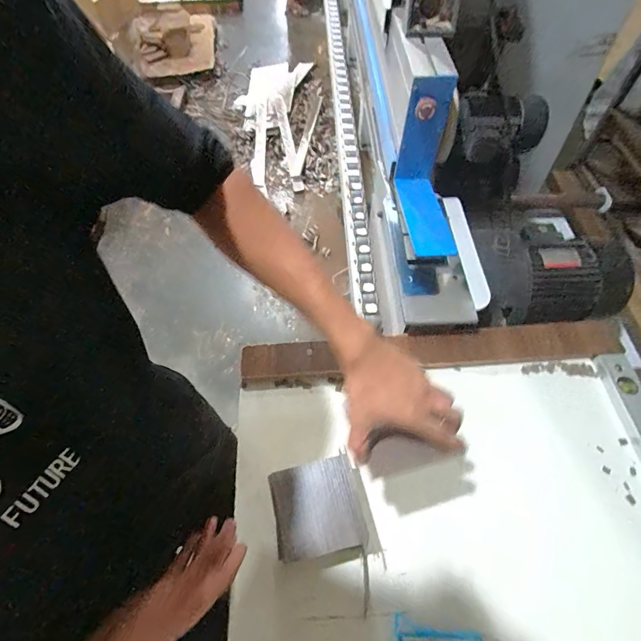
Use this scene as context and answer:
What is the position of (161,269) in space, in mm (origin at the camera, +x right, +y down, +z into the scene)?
(-824, -264, 1892)

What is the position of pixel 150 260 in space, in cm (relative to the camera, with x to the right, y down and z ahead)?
(-89.4, -31.7, 191.7)

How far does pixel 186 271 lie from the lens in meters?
1.887

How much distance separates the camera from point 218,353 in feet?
5.058

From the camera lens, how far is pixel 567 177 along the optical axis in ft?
7.686

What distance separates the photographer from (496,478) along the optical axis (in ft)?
1.979

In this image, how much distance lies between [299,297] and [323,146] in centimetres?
215.4

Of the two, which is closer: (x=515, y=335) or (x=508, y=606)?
(x=508, y=606)

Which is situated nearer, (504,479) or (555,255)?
(504,479)

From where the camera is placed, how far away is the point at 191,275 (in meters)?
1.873

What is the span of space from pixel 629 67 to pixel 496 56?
191.0 cm

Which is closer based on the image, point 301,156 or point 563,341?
point 563,341

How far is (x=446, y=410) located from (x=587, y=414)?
0.374 metres

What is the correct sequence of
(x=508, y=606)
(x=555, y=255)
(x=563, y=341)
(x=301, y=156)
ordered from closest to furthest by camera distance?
(x=508, y=606), (x=563, y=341), (x=555, y=255), (x=301, y=156)

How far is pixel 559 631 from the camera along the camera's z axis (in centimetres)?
48.3

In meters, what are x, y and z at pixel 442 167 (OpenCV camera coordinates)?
(0.314, -0.394, 0.939)

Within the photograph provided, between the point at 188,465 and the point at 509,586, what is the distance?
0.479m

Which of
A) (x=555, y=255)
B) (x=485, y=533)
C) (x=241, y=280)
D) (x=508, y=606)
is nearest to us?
(x=508, y=606)

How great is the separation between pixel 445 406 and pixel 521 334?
1.174ft

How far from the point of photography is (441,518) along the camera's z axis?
569 mm

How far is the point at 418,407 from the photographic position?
16.68 inches

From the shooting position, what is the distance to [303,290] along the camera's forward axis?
0.419 m

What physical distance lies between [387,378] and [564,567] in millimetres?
417
